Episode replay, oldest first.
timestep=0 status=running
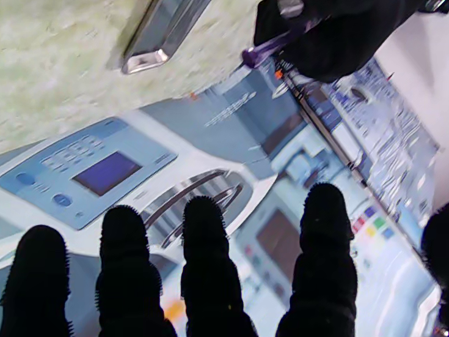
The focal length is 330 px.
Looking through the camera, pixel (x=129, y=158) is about 29.9 inches away.
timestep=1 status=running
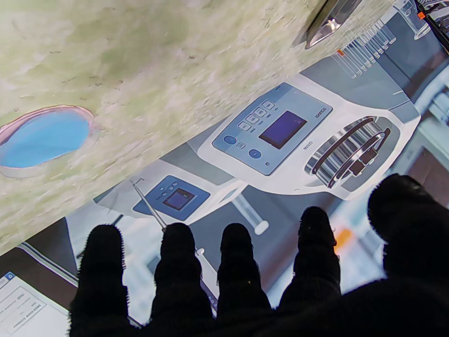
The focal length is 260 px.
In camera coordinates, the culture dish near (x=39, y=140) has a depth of 9.3 inches.
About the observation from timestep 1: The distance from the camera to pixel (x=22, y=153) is 9.3 inches.
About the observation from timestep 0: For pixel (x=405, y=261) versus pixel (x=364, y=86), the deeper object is pixel (x=364, y=86).
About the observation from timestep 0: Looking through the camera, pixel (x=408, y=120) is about 116.1 inches away.
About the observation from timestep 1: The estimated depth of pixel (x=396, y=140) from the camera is 31.0 inches.
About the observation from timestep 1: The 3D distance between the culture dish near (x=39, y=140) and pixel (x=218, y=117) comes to 15.1 inches.
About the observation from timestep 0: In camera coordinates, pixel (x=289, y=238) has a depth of 38.1 inches.
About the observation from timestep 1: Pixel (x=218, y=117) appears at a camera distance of 22.6 inches.
